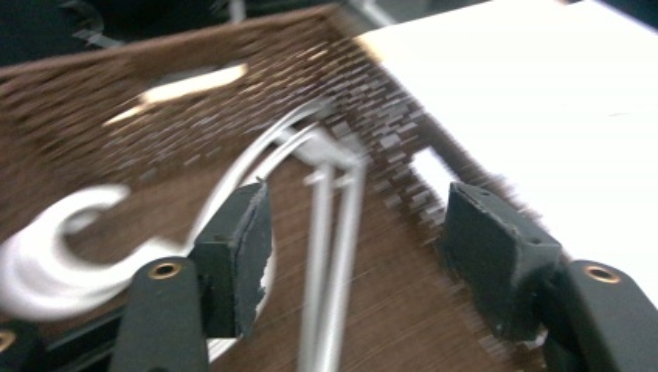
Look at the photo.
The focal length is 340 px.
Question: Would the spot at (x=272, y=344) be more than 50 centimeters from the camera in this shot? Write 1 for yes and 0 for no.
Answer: 0

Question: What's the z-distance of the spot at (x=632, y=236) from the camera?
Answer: Close to 32.6 centimeters.

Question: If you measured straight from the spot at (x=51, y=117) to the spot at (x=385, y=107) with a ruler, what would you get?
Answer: 24.6 centimeters or so.

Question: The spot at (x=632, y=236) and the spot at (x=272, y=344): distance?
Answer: ~35.3 centimeters

